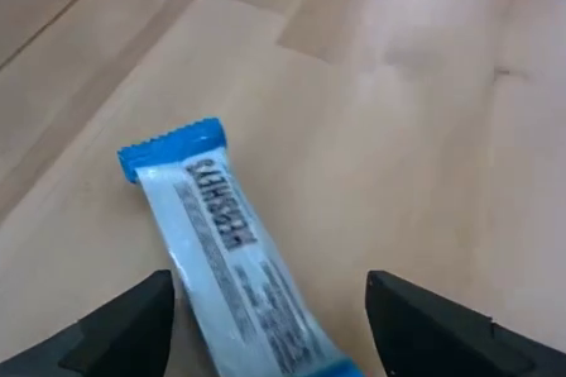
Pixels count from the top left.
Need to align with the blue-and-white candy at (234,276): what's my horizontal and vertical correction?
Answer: left 1.0 cm, then up 0.6 cm
